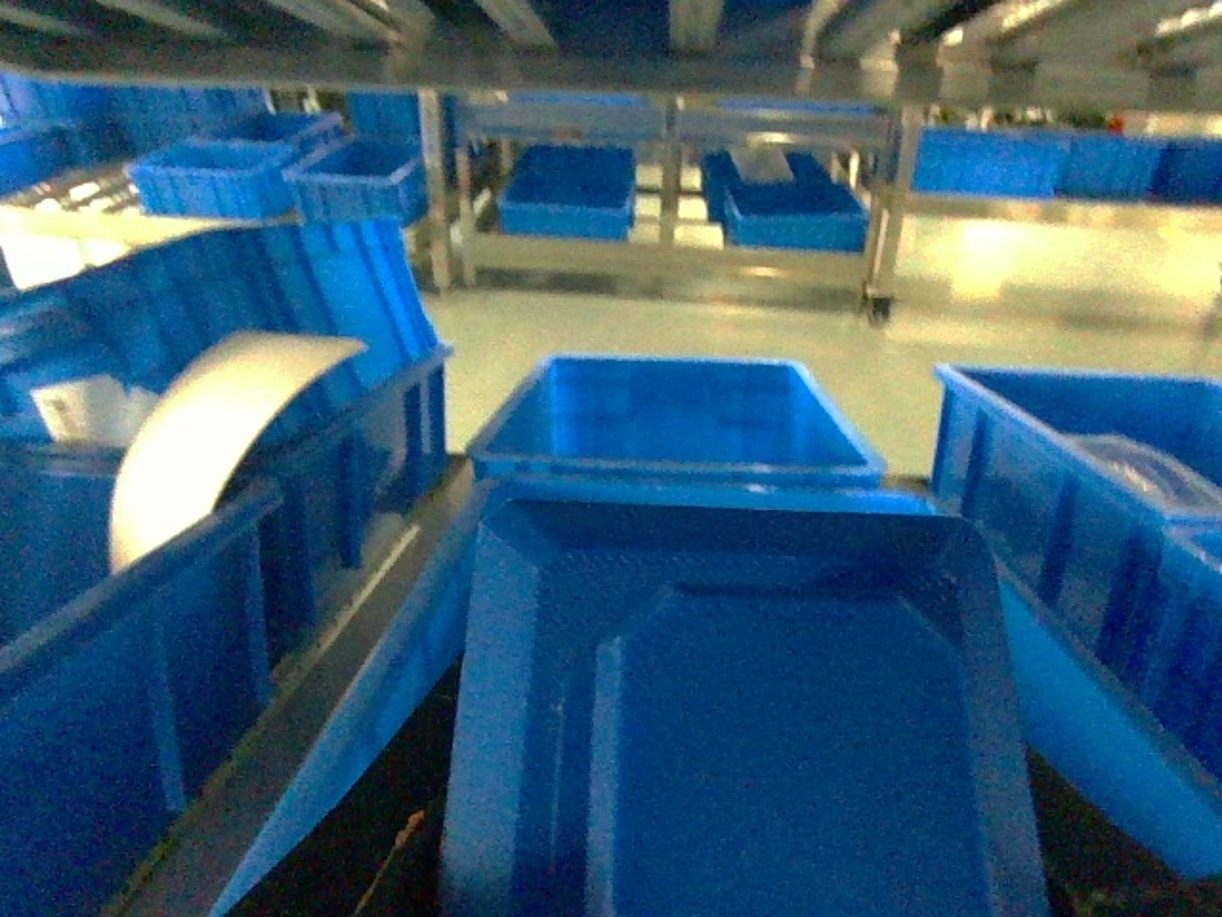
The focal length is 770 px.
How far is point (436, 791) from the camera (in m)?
0.062
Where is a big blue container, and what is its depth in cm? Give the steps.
Location: (732, 711)
Edge pixels: (459, 706), (1017, 708)
Size in the image = √((1017 − 459)² + (708 − 706)²) = 558 px
Physical size ≈ 4.6 cm
Distance = focal length × physical size ÷ size in the image = 770 × 4.6 ÷ 558 = 6.3 cm
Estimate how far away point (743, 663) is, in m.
0.064
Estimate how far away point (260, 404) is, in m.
0.489
